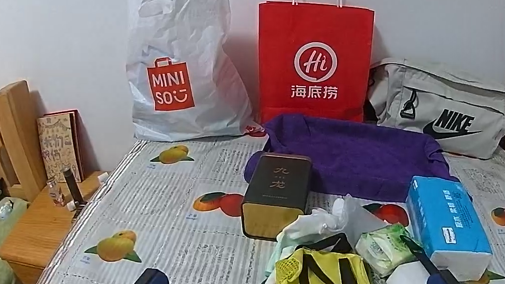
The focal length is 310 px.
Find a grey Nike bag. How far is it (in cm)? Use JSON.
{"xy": [441, 115], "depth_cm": 59.3}
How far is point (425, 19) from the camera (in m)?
0.635
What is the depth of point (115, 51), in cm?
63.2
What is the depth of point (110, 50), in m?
0.627
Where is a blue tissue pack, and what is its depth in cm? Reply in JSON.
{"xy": [447, 224], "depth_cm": 35.5}
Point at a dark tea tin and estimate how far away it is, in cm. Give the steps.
Pixel: (276, 195)
Opposite edges: (245, 193), (307, 201)
Apparent span = √((307 − 245)² + (201 − 193)²) = 63 px
Actual span ≈ 7.9 cm
Depth = focal length × actual span ÷ apparent span = 310 × 7.9 ÷ 63 = 38.9 cm
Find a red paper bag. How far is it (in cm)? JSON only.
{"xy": [316, 58], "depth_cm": 57.7}
